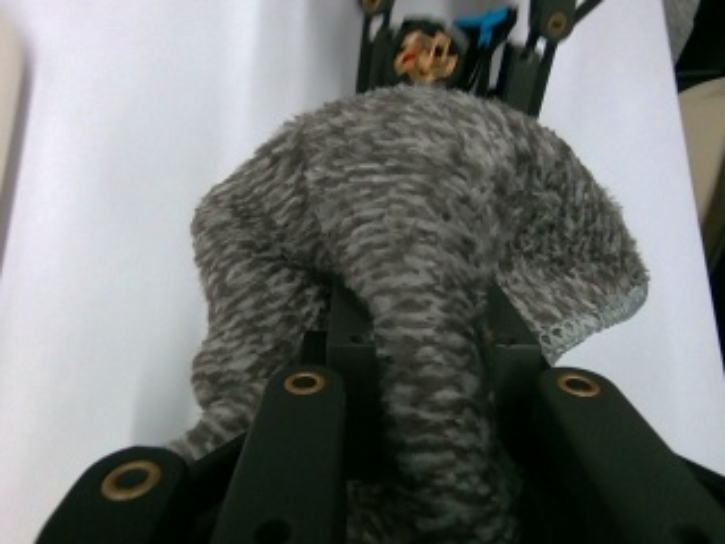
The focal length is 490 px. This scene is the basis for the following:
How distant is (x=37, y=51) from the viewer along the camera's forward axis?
0.752ft

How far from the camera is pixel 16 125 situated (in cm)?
22.0

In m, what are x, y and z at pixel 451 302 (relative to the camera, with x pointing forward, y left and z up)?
(0.077, -0.014, -0.005)

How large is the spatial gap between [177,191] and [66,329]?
0.071 meters

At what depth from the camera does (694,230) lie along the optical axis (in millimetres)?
183

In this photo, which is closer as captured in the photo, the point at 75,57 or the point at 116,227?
the point at 116,227

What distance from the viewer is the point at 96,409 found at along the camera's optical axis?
18.9 cm

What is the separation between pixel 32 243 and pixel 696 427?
0.874 feet

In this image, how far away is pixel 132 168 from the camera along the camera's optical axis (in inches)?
8.31

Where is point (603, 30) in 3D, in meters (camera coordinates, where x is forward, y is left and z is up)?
(0.205, -0.102, 0.102)

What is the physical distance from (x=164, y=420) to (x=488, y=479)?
151mm

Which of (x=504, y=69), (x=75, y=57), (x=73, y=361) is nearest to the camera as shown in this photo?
(x=504, y=69)

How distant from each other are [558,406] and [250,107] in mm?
187

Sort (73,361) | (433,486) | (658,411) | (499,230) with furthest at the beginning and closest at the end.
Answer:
1. (73,361)
2. (658,411)
3. (499,230)
4. (433,486)

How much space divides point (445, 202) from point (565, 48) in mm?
165

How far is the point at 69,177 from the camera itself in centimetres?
21.3

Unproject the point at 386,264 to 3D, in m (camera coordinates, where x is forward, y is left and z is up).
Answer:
(0.079, -0.004, 0.001)

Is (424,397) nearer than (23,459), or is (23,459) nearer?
(424,397)

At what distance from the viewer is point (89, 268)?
203 millimetres

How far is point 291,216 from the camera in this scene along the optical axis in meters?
0.091

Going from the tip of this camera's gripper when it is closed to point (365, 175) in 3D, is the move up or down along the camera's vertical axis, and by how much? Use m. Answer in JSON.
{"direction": "up", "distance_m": 0.024}

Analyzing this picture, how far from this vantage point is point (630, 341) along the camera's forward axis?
17.7 centimetres

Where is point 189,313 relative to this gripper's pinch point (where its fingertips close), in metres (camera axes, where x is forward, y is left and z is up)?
(0.081, 0.079, -0.009)

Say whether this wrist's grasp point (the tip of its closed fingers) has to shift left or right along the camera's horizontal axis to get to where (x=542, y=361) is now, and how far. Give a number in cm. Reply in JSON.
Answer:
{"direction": "right", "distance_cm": 1.8}

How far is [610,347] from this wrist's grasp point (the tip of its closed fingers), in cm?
10.3

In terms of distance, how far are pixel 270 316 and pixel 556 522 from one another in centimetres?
5.8

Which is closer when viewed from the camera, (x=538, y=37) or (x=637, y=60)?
(x=538, y=37)
